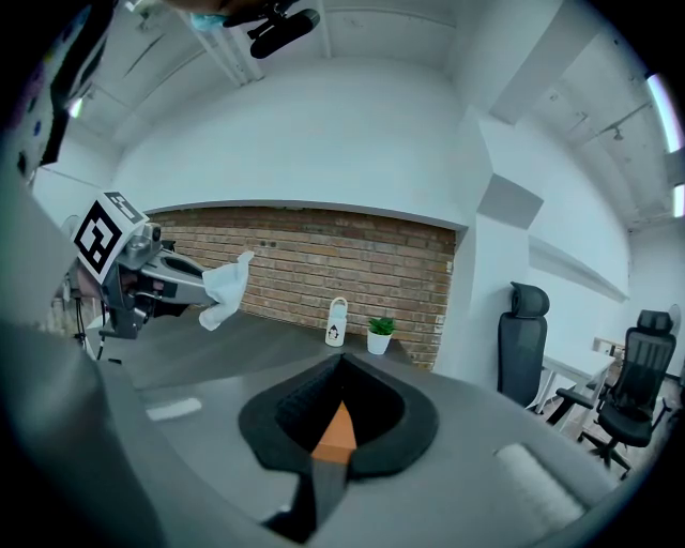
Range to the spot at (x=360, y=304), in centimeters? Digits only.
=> 89.0
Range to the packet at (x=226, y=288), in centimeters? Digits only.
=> 16.3
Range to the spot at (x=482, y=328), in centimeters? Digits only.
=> 63.1
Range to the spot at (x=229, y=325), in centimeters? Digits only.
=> 69.3
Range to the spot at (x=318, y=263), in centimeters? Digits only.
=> 91.5
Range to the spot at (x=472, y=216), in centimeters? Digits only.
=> 67.3
